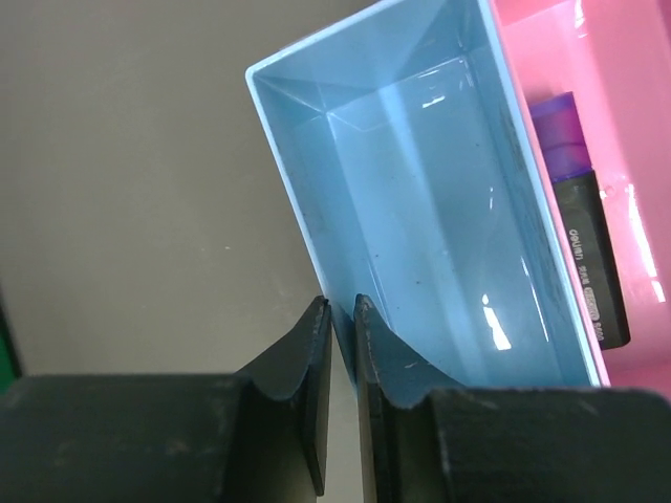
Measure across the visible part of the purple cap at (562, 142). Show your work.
Physical size ≈ 3.1 cm
Edges: (550, 99), (572, 176)
Apparent size = √((572 − 550)² + (176 − 99)²) = 80 px
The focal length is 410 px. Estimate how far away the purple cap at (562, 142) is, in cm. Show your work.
Depth = focal length × physical size / apparent size = 410 × 3.1 / 80 = 15.9 cm
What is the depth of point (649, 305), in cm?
17.0
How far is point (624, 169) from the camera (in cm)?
16.5
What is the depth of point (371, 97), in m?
0.184
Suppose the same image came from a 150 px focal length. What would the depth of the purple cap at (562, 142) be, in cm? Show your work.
Depth = focal length × physical size / apparent size = 150 × 3.1 / 80 = 5.8 cm
